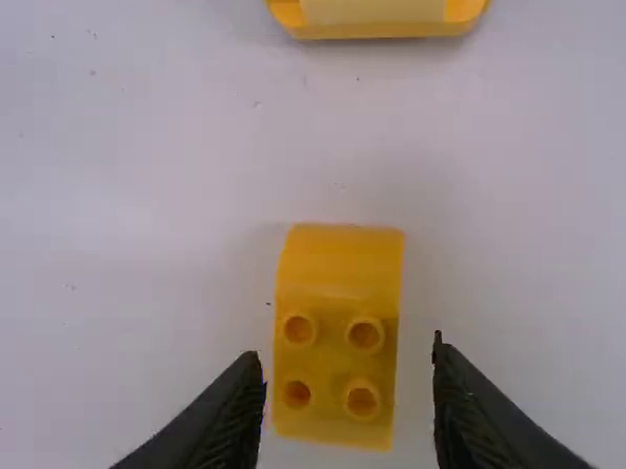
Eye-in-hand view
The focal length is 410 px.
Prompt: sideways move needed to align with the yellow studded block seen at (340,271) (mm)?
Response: Left: 2 mm.

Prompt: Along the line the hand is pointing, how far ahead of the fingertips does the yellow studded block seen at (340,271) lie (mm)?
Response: 14 mm.

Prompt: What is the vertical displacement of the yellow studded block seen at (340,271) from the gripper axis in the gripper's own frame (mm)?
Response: Up: 18 mm.

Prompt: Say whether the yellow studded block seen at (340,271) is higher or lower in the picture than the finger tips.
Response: Higher.

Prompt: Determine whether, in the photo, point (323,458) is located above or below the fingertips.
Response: Below.

